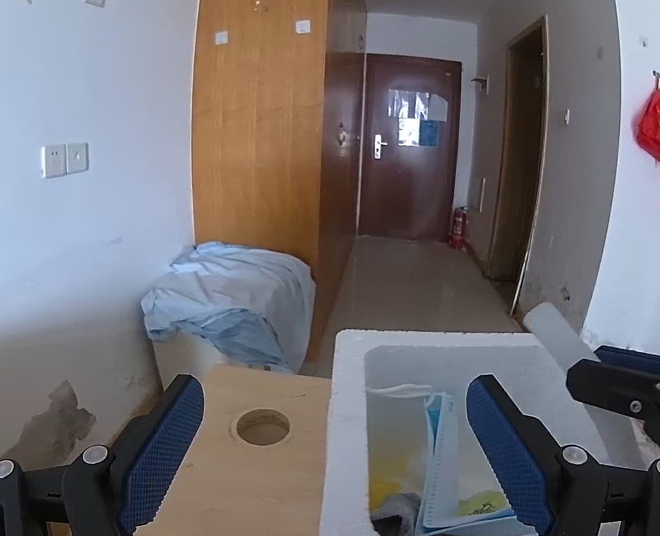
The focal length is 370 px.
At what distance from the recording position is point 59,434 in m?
0.77

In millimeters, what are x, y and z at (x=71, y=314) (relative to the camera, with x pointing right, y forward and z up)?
(-755, 868, -131)

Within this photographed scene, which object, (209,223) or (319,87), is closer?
(319,87)

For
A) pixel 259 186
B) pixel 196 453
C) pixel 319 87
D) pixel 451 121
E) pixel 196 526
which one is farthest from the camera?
pixel 451 121

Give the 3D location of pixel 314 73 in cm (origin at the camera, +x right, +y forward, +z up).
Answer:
(-6.4, 133.0, 78.5)

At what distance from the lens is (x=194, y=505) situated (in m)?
0.26

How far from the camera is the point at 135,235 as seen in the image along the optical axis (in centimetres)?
117.1

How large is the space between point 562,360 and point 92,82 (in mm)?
1214

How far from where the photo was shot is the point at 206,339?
1.18 meters

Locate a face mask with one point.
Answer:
[442, 463]

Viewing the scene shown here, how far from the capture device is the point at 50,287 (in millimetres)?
785

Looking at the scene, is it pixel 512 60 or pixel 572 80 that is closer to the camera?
pixel 572 80

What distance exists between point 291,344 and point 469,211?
290.2cm

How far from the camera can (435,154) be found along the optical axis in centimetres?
369.2

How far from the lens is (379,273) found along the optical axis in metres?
2.97

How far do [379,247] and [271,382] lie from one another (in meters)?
3.30

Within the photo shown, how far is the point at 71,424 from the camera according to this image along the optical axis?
82.8 cm

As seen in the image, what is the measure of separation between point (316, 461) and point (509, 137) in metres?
2.85
